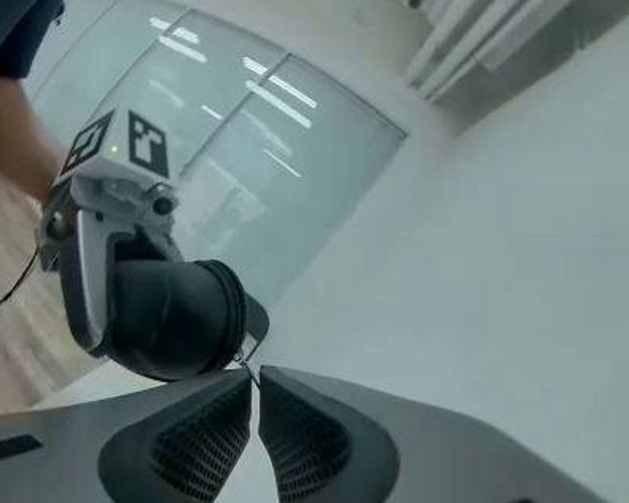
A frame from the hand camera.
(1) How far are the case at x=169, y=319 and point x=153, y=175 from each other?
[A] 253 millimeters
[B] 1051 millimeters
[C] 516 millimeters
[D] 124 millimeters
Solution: D
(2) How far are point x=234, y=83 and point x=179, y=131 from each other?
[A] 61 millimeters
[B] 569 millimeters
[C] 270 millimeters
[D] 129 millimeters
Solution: B
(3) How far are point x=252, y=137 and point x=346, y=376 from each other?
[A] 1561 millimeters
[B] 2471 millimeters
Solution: A
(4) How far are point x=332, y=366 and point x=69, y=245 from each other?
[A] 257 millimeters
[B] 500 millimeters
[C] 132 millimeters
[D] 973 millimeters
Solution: D
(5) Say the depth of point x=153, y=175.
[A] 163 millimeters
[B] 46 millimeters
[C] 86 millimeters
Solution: A
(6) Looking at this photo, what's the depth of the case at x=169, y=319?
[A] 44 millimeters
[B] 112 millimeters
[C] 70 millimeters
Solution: B
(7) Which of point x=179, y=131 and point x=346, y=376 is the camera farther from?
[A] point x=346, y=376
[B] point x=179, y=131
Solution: B
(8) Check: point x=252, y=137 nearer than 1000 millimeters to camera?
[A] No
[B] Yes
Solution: A
